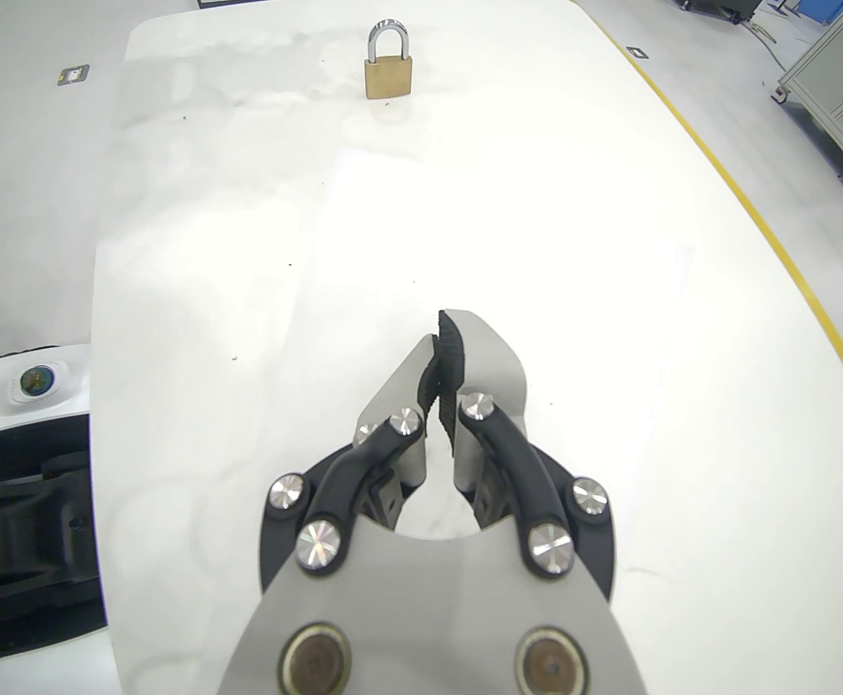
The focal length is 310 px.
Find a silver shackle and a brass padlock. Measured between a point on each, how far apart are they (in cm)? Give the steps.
Silver shackle: pixel (382, 25), depth ≈ 25.0 cm
Brass padlock: pixel (387, 73), depth ≈ 28.4 cm
Gap across the image ≈ 1.8 cm
Depth gap = 28.4 - 25.0 = 3.4 cm
Total distance = sqrt(gap across the image^2 + depth gap^2) = sqrt(1.8^2 + 3.4^2) = 3.8 cm
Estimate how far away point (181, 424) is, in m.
0.187
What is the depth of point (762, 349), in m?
0.250
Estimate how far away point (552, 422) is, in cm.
20.8
